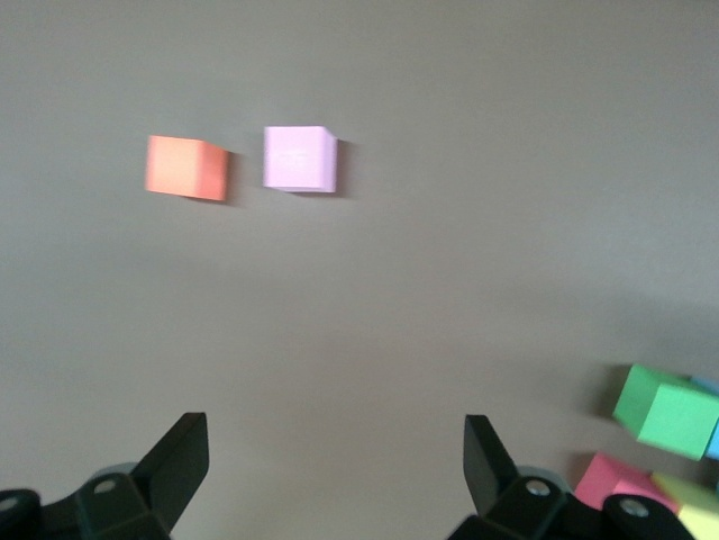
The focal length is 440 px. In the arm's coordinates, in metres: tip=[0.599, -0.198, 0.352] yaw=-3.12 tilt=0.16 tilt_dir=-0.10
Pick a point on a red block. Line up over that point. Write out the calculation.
Red block: pixel (188, 168)
Where the gripper would land: (403, 306)
Error right in the image: about -0.230 m
Error up in the image: about 0.161 m
Image right, in the arm's axes = (cos(yaw), sin(yaw)) = (cos(-3.12), sin(-3.12)) = (-1.000, -0.022)
Image up, in the arm's axes = (-sin(yaw), cos(yaw)) = (0.022, -1.000)
Move = error right * image right + error up * image up = -0.230 * (-1.000, -0.022) + 0.161 * (0.022, -1.000) = (0.234, -0.156) m
Goal = tip + move = (0.599, -0.198) + (0.234, -0.156) = (0.833, -0.354) m
Distance to move = sqrt(0.234^2 + (-0.156)^2) = 0.281 m
Already lined up (within 0.02 m)? 0.281 >= 0.02, so no
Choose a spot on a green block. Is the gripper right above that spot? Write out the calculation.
Green block: pixel (670, 413)
Where the gripper would land: (403, 306)
Error right in the image: about 0.264 m
Error up in the image: about -0.097 m
Image right, in the arm's axes = (cos(yaw), sin(yaw)) = (cos(-3.12), sin(-3.12)) = (-1.000, -0.022)
Image up, in the arm's axes = (-sin(yaw), cos(yaw)) = (0.022, -1.000)
Move = error right * image right + error up * image up = 0.264 * (-1.000, -0.022) + (-0.097) * (0.022, -1.000) = (-0.266, 0.091) m
Goal = tip + move = (0.599, -0.198) + (-0.266, 0.091) = (0.333, -0.107) m
Distance to move = sqrt((-0.266)^2 + 0.091^2) = 0.281 m
Lined up (within 0.02 m)? 0.281 >= 0.02, so no
